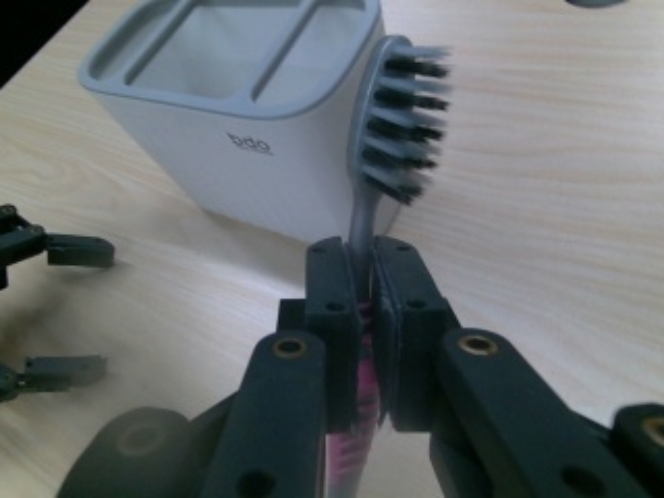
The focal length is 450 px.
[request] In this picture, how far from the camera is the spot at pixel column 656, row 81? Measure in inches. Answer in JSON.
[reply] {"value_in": 10.3}
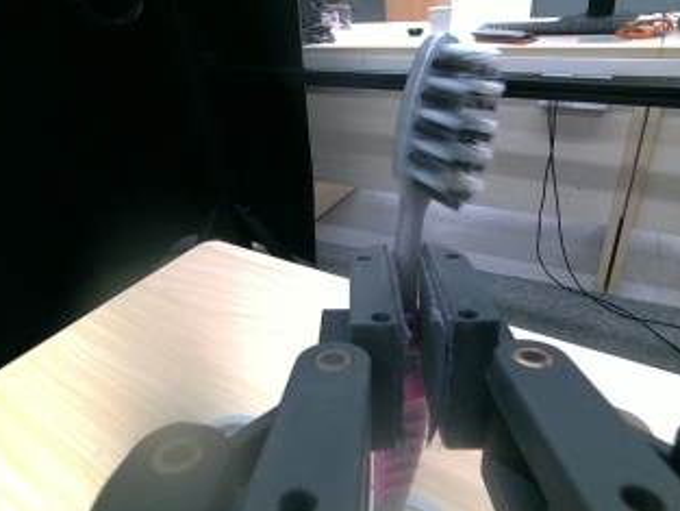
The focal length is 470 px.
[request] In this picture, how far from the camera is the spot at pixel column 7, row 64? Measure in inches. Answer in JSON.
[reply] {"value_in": 36.7}
